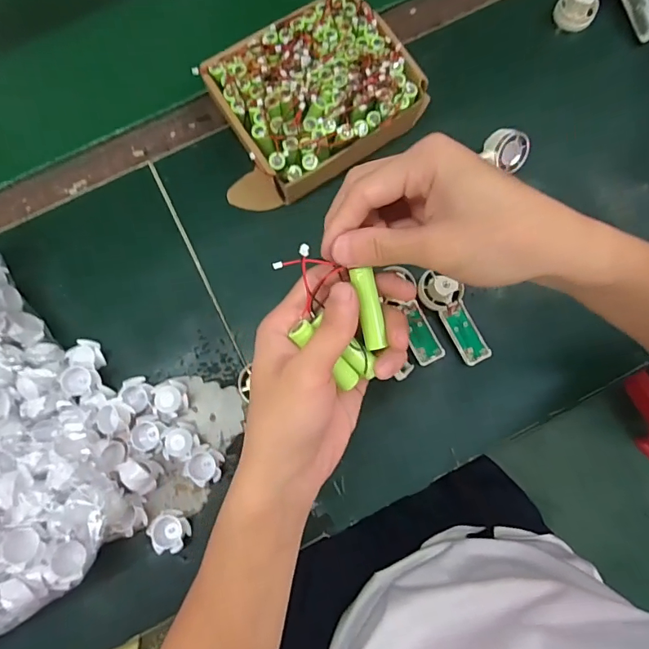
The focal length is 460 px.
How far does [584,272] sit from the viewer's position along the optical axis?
8.91 inches

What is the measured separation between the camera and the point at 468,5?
48.5 centimetres

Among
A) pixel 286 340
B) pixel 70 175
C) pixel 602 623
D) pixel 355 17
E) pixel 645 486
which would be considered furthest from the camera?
pixel 645 486

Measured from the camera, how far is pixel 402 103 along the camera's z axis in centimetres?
41.0

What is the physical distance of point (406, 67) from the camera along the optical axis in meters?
0.413

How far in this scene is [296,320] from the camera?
0.268 meters

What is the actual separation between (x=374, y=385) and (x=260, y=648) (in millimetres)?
235

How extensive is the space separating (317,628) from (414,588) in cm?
15.8

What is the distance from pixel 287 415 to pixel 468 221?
0.135 m

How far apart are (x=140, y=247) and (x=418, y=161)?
1.057 ft

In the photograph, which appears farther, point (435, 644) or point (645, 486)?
point (645, 486)

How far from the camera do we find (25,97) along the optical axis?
0.551 metres

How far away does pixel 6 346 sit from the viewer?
1.285 ft

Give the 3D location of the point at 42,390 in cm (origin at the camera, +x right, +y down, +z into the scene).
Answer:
(-23.8, 5.5, 39.1)

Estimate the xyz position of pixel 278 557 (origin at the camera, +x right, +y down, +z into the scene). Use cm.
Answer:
(-2.8, 14.0, 28.5)

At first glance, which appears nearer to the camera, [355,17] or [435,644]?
[435,644]

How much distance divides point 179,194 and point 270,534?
0.333 metres

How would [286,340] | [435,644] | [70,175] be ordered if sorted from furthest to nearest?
[70,175], [435,644], [286,340]

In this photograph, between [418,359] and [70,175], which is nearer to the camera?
[418,359]

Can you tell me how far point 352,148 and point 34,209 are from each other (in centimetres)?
32.5

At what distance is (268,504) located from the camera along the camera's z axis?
10.37 inches

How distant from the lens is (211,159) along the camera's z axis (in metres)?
0.470

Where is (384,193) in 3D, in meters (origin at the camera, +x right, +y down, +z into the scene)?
(0.031, -0.069, 0.241)
